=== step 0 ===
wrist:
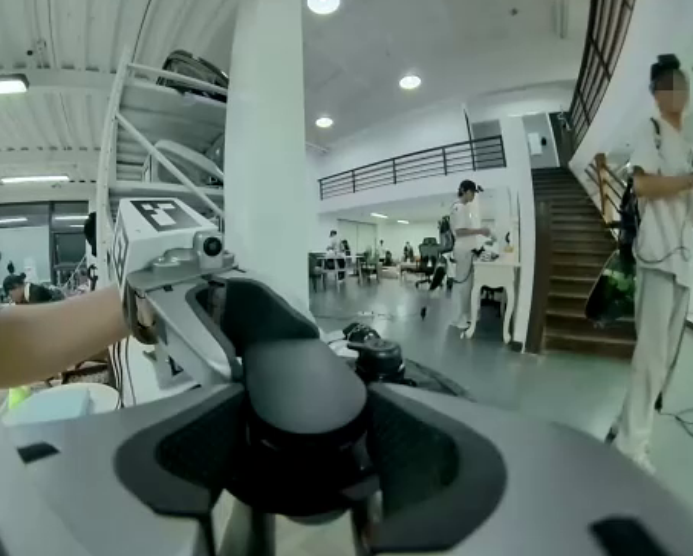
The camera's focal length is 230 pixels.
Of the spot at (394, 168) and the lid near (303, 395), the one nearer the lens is the lid near (303, 395).
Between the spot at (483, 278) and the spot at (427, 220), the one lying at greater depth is the spot at (427, 220).
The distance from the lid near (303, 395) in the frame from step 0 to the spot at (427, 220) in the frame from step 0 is 22.8 ft.
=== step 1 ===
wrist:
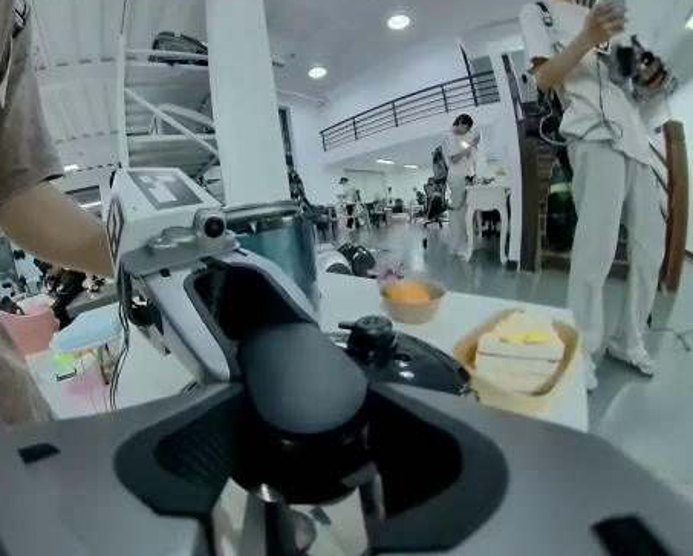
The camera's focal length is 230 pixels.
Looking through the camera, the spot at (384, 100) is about 18.2 ft away.
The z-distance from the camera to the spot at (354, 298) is 1.7 ft.
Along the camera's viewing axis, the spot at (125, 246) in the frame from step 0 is 0.4 ft out.
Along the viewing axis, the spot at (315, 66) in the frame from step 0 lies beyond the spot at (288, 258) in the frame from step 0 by 10.8 ft.
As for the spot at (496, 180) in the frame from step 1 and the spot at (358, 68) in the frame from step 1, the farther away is the spot at (358, 68) in the frame from step 1.
